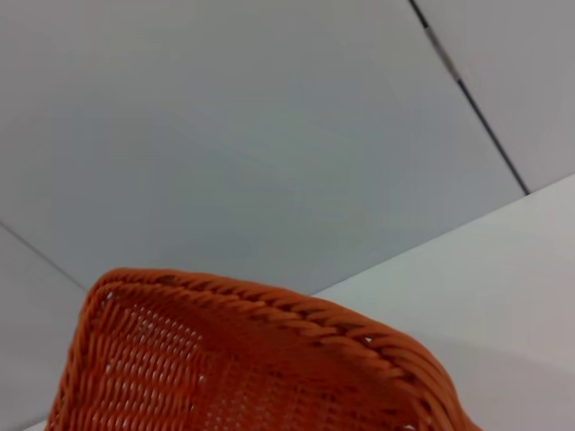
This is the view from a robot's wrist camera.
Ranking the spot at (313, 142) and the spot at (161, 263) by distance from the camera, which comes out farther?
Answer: The spot at (161, 263).
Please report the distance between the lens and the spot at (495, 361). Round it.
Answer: 36 cm.
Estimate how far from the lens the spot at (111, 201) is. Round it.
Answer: 47 cm.
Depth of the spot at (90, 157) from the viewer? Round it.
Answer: 44 cm.
